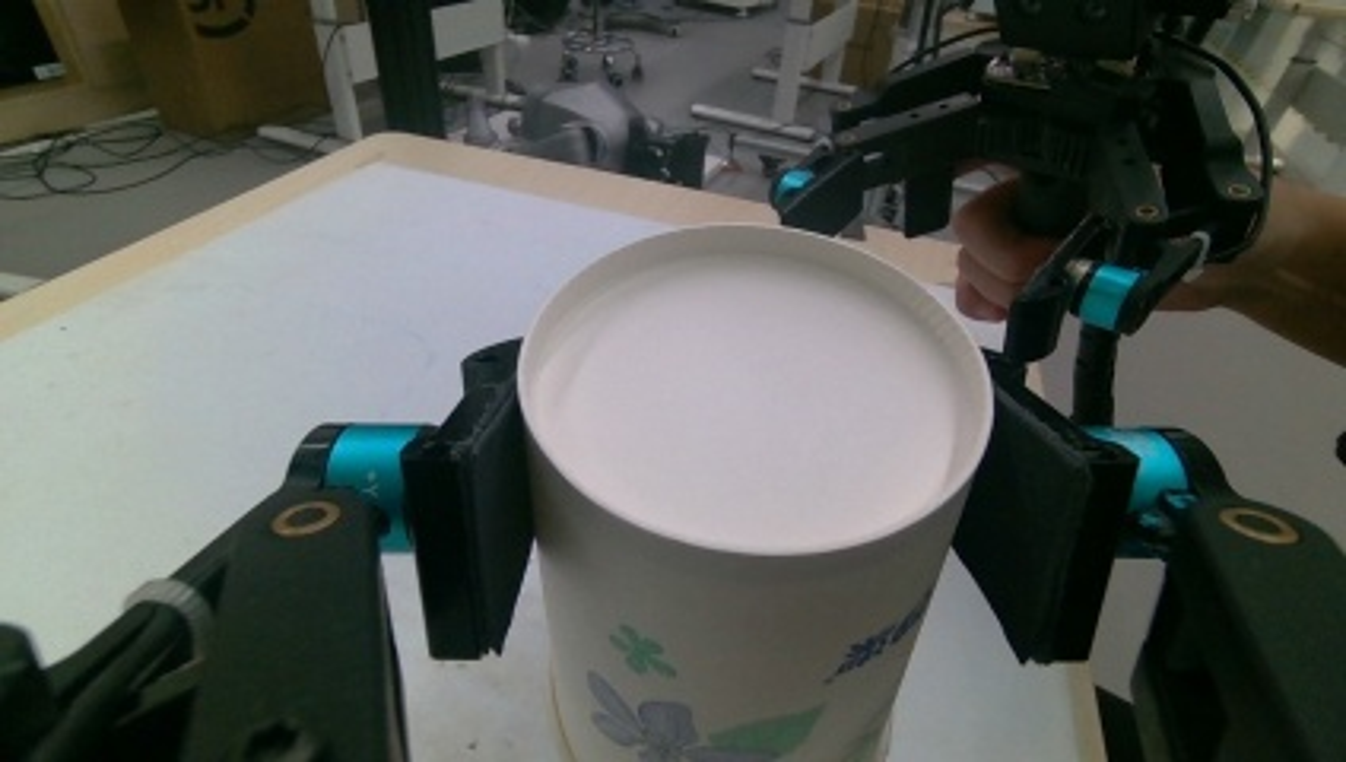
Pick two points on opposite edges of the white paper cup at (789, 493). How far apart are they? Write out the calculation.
Actual size ≈ 4.8 cm
Edge pixels: (534, 493), (963, 493)
Size in pixels = 963 - 534 = 429 px
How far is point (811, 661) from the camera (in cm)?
8.0
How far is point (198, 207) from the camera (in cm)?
183.7
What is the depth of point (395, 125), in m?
1.297
